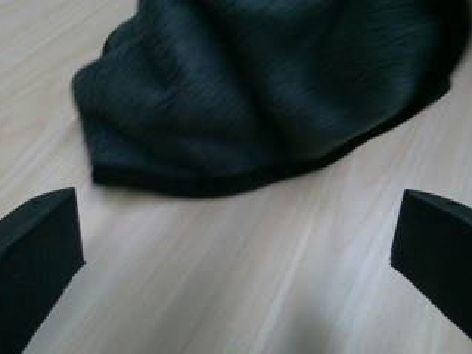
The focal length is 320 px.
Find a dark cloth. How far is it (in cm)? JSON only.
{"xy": [235, 90], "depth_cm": 14.1}
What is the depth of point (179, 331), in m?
0.124
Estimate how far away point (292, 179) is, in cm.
16.0
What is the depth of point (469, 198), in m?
0.153
